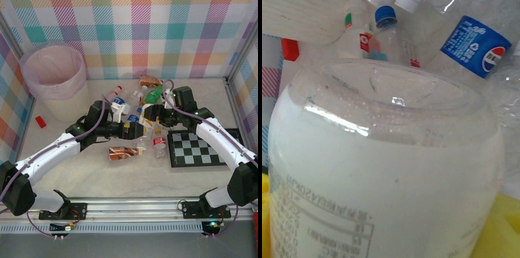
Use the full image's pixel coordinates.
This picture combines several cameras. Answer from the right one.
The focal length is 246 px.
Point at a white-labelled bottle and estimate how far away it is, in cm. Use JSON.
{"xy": [382, 165], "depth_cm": 4.9}
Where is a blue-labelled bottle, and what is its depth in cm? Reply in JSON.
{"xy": [476, 45], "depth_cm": 23.2}
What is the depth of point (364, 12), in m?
0.400
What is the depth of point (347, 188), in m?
0.049
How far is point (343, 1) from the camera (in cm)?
42.4
